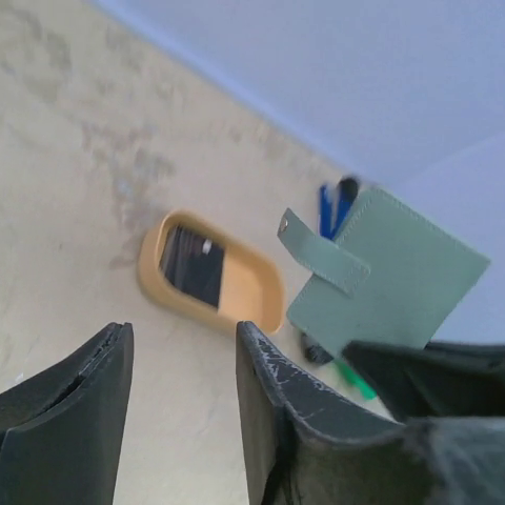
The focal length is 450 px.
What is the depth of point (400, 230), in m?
0.252
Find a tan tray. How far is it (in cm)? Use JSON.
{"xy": [250, 299], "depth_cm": 57.2}
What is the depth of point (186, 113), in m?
0.618
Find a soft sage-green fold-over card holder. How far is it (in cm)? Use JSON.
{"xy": [396, 273], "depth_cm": 25.8}
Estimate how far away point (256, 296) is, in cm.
57.9
